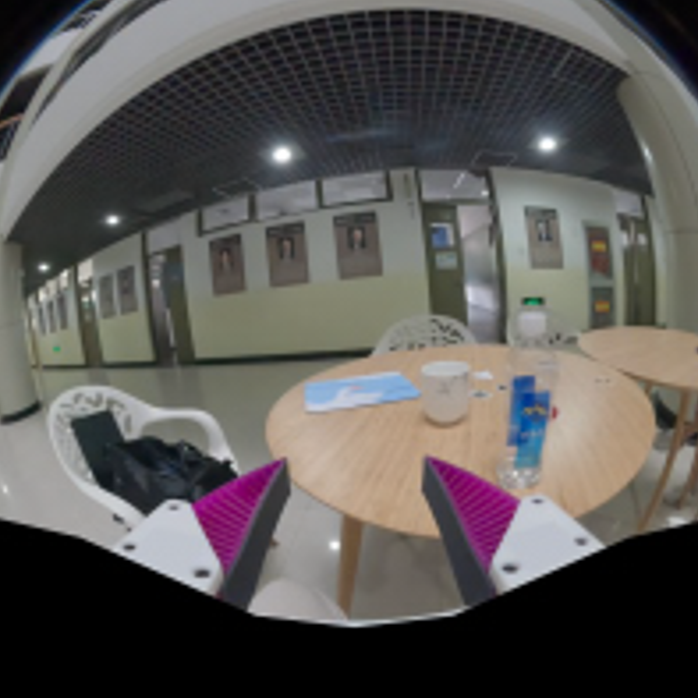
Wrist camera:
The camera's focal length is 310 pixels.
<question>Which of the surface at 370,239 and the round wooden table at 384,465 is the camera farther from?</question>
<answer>surface at 370,239</answer>
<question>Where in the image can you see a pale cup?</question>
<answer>444,395</answer>
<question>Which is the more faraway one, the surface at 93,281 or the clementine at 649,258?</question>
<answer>No clementine in view</answer>
